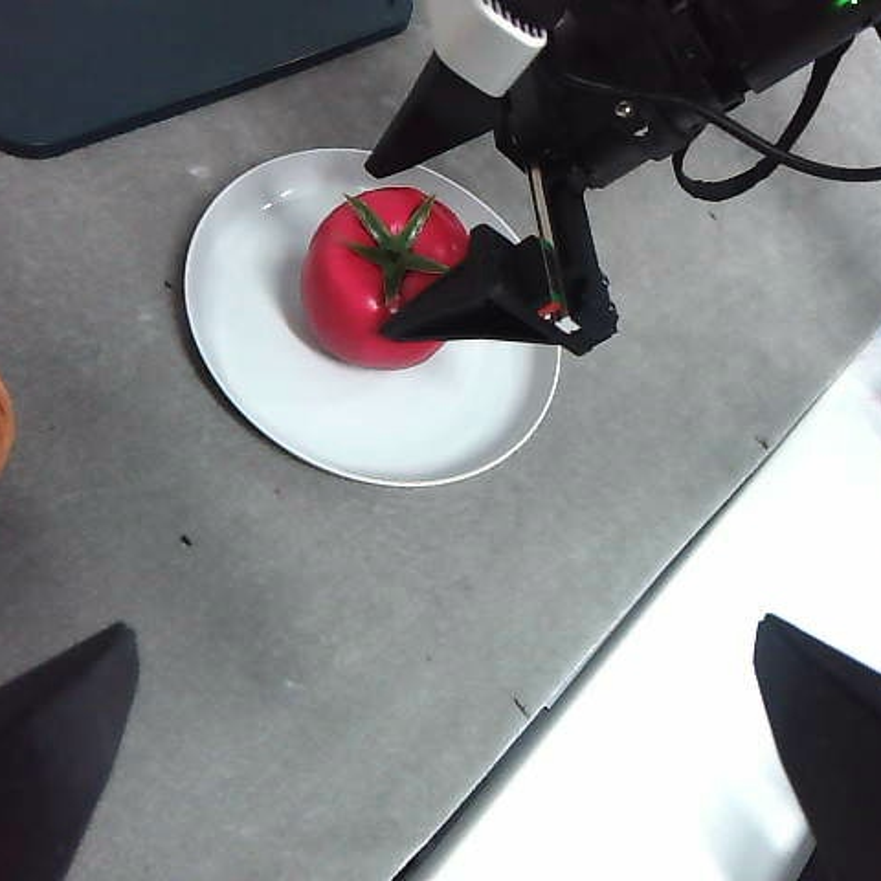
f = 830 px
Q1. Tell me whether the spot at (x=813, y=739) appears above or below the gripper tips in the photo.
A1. below

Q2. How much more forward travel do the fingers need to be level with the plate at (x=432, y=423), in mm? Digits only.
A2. 277

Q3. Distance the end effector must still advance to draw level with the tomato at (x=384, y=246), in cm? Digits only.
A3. 26.1

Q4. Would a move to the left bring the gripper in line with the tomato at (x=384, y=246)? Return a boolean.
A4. true

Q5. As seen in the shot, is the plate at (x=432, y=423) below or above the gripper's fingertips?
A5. above

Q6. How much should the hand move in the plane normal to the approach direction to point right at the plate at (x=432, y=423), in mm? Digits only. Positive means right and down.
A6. [-9, 62]

